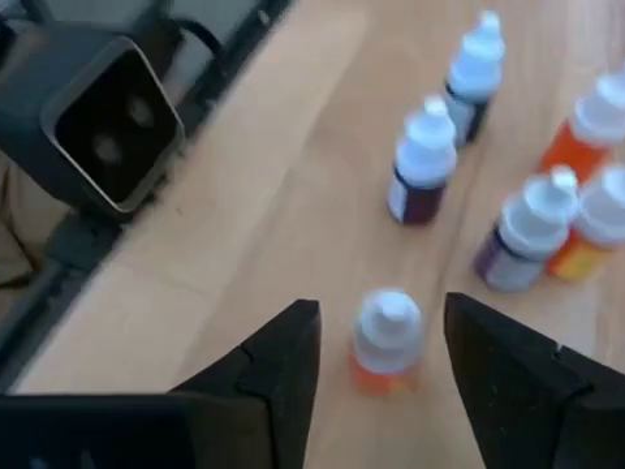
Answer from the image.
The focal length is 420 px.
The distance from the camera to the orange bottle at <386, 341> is 9 cm.
